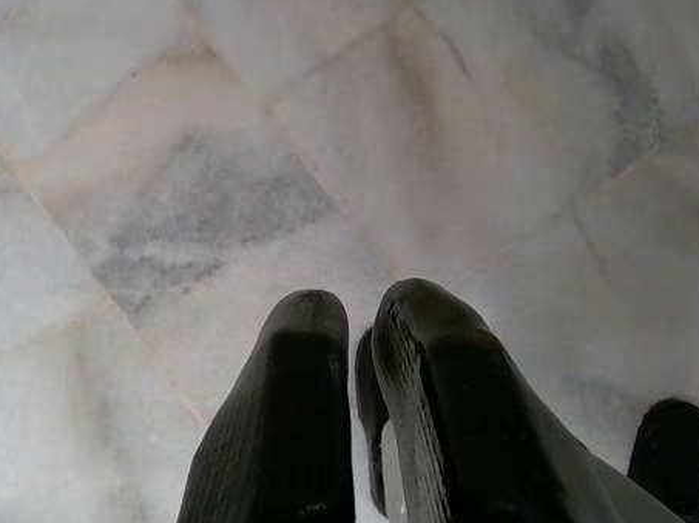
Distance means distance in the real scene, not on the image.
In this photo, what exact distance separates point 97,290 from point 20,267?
8.8cm

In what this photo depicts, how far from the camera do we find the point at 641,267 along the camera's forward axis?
2.211 ft

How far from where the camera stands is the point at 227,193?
0.67 metres

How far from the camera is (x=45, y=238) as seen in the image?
2.156 feet

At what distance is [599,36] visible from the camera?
697mm

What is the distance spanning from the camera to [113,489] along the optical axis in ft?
2.10

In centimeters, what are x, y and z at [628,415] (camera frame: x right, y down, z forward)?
(28.7, 15.9, 66.1)

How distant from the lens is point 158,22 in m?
0.68

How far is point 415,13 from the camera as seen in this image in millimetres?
690

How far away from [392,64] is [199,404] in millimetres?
417

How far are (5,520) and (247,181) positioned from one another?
43.5cm

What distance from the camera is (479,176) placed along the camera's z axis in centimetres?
67.6

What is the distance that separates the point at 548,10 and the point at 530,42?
1.68 inches

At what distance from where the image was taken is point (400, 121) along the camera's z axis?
679 mm

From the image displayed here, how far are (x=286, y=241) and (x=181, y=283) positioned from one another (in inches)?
4.69

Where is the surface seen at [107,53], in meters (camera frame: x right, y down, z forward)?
(-0.266, -0.228, 0.675)

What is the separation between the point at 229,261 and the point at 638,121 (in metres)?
0.46

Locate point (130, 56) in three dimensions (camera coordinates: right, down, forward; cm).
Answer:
(-24.0, -22.4, 67.5)
